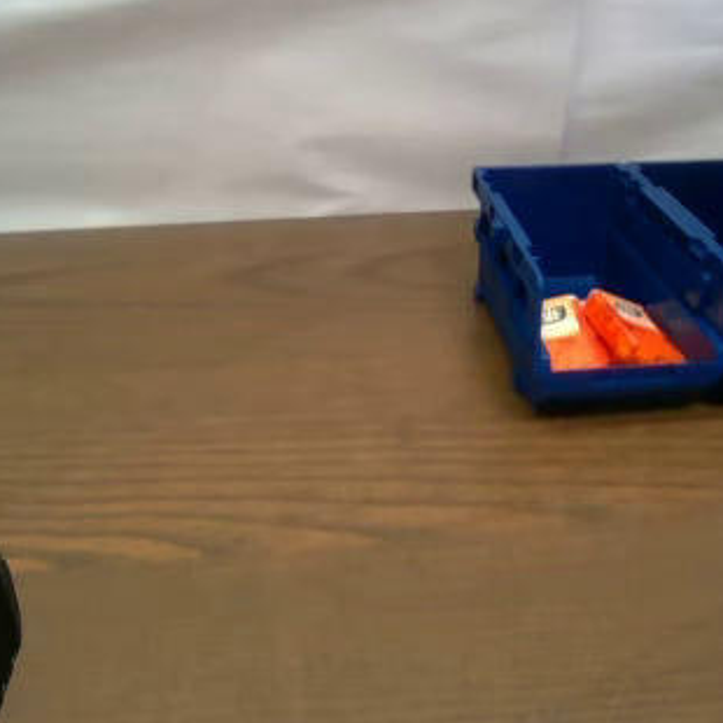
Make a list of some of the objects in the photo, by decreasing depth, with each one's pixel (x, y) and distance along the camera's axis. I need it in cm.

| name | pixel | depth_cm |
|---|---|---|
| orange candy packet | [570, 344] | 39.0 |
| orange candy packet | [626, 330] | 38.9 |

